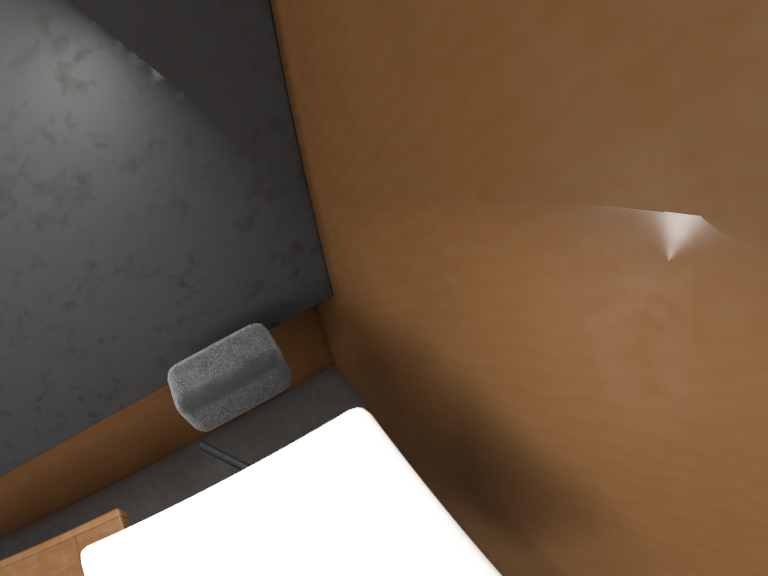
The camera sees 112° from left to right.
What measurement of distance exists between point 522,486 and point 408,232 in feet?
1.808

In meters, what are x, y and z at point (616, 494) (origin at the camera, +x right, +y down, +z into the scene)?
(0.327, 0.290, 0.432)

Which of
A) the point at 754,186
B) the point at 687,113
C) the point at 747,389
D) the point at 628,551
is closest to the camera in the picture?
the point at 754,186

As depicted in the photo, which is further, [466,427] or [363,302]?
[363,302]

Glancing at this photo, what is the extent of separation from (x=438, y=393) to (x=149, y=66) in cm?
92.4

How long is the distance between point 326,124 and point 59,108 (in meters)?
0.543

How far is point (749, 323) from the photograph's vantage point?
0.677 ft

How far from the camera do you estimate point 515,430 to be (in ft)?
2.032

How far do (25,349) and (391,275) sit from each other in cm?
95.4

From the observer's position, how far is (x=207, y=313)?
101.3 centimetres

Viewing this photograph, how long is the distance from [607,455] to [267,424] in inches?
63.81

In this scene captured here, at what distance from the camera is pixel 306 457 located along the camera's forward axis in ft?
1.645

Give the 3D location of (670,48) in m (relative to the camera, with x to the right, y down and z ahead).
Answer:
(0.190, -0.159, 0.177)

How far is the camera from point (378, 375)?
4.169ft

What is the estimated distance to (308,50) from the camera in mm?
615

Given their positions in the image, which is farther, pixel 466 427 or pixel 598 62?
pixel 466 427

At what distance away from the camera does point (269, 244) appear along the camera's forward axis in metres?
1.009

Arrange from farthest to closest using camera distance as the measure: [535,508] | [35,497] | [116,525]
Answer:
[35,497] → [116,525] → [535,508]

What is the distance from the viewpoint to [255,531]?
0.427m

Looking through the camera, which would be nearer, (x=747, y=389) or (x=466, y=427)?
(x=747, y=389)

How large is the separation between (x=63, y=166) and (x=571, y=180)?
34.05 inches

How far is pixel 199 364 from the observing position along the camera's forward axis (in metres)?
0.864

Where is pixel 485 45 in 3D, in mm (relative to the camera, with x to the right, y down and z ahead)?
(96, -229, 314)
